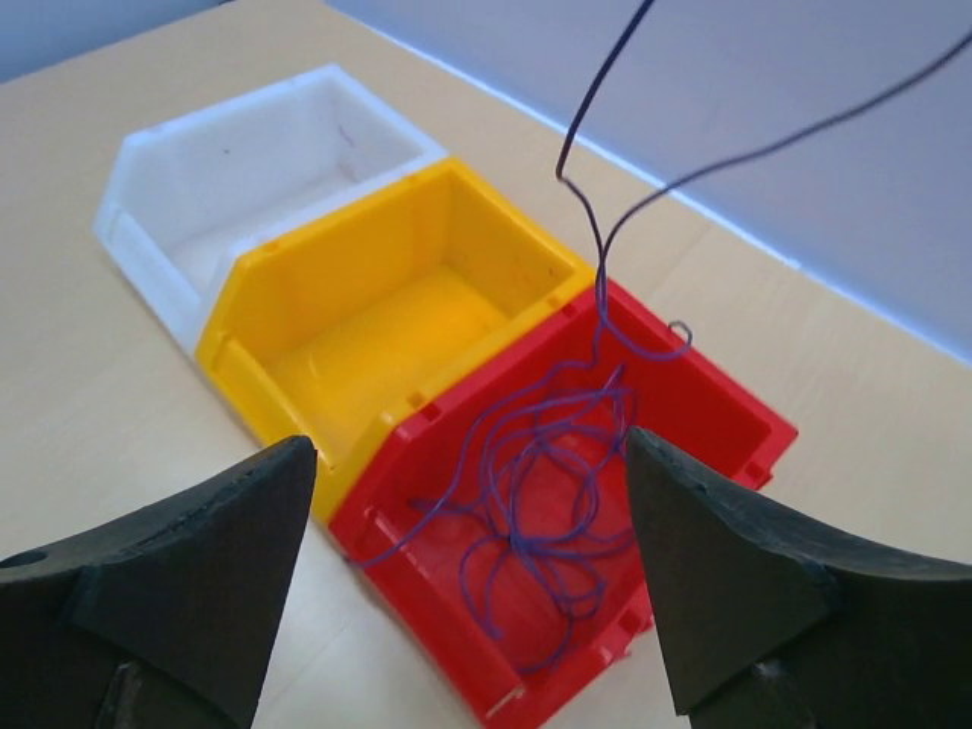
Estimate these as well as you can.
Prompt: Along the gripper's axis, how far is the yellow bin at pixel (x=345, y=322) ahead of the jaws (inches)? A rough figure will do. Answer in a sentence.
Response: To be level with the yellow bin at pixel (x=345, y=322), the gripper must still advance 7 inches.

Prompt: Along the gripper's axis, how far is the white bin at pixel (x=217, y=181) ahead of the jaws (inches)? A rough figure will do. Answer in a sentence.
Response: To be level with the white bin at pixel (x=217, y=181), the gripper must still advance 10 inches.

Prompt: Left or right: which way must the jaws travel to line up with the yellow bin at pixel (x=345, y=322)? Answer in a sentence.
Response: Compared with the jaws, the yellow bin at pixel (x=345, y=322) is off to the left.

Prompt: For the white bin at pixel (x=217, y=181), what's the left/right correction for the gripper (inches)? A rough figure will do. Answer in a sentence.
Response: To be in line with the white bin at pixel (x=217, y=181), the fingertips should slide 7 inches left.

